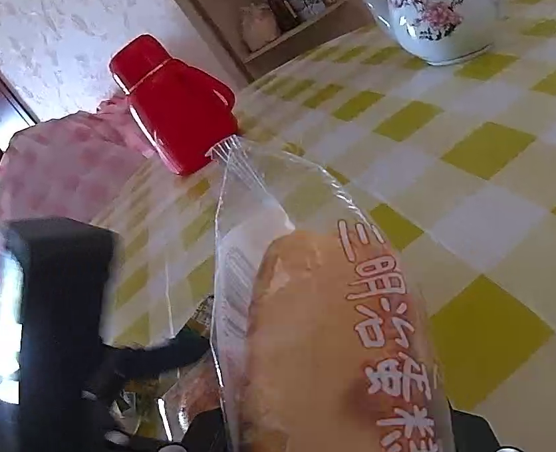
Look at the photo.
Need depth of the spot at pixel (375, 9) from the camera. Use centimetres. Looks like 45.2 cm.
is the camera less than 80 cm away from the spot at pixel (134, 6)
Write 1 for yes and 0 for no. 0
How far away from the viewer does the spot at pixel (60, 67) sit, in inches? Somewhere near 54.5 in.
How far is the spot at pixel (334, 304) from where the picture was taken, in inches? Around 3.8 in.
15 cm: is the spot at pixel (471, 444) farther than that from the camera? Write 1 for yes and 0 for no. 0
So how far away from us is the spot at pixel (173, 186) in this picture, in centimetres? Somewhere near 67.0 cm.
